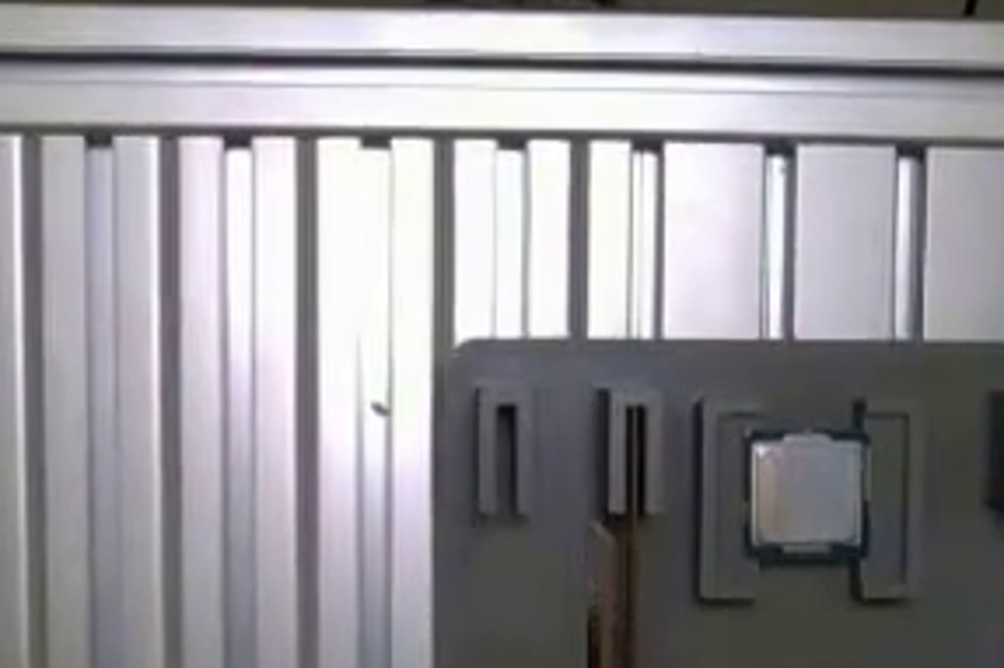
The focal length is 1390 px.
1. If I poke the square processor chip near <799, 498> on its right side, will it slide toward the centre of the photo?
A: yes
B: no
A
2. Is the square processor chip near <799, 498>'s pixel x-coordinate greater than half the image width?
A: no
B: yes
B
